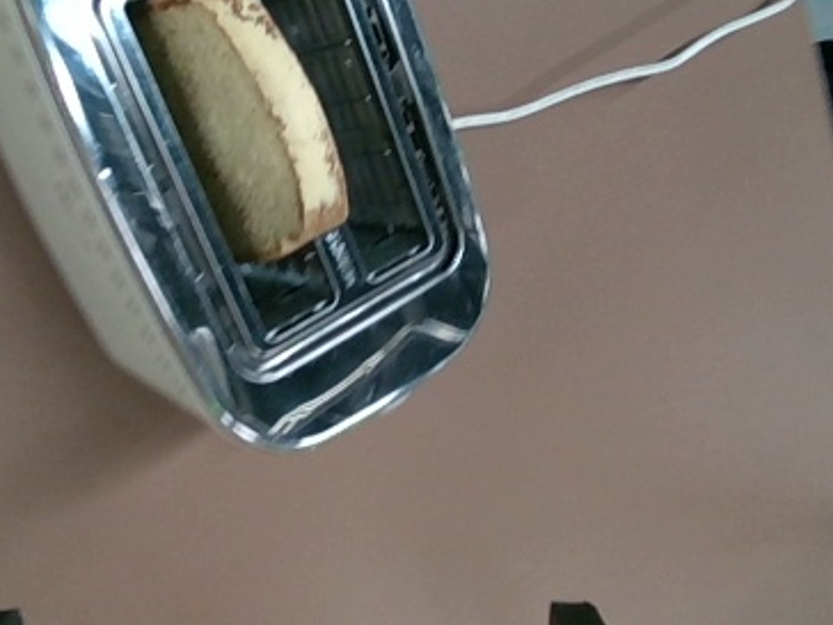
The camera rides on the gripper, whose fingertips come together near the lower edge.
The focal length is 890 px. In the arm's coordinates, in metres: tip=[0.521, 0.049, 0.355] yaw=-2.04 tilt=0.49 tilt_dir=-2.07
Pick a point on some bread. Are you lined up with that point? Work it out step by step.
Bread: at (248, 117)
Where the gripper would land: (12, 341)
Offset right in the image ≈ 0.057 m
Offset up in the image ≈ 0.104 m
Image right, in the arm's axes = (cos(yaw), sin(yaw)) = (cos(-2.04), sin(-2.04)) = (-0.452, -0.892)
Image up, in the arm's axes = (-sin(yaw), cos(yaw)) = (0.892, -0.452)
Move = offset right × image right + offset up × image up = 0.057 × (-0.452, -0.892) + 0.104 × (0.892, -0.452) = (0.067, -0.098) m
Goal = tip + move = (0.521, 0.049) + (0.067, -0.098) = (0.588, -0.049) m
Length of the move = √(0.067² + (-0.098)²) = 0.119 m
Lined up (within 0.02 m)? 0.119 ≥ 0.02, so no
